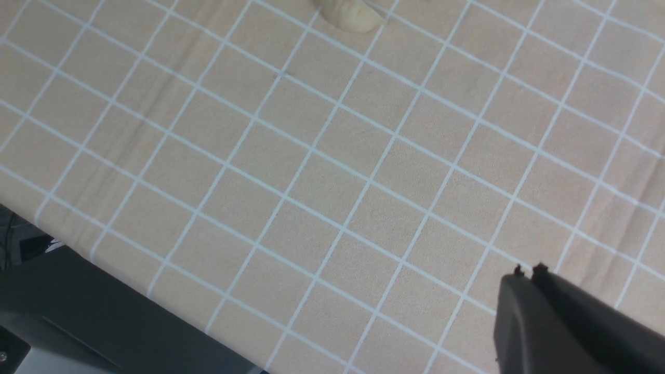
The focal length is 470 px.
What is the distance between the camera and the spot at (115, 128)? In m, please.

0.350 m

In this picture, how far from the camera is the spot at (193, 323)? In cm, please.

33.4 cm

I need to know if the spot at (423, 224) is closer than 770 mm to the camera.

yes

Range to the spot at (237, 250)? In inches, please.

13.3 in

